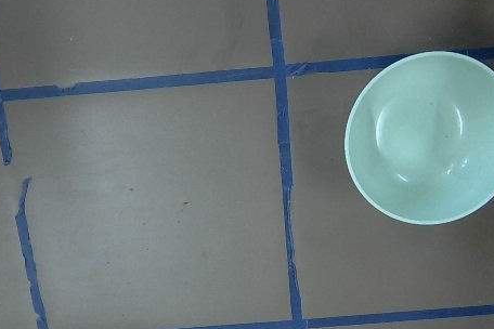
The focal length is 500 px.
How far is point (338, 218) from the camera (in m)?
0.464
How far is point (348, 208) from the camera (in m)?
0.461
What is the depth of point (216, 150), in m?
0.448
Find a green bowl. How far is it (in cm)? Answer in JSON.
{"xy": [433, 131], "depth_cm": 44.0}
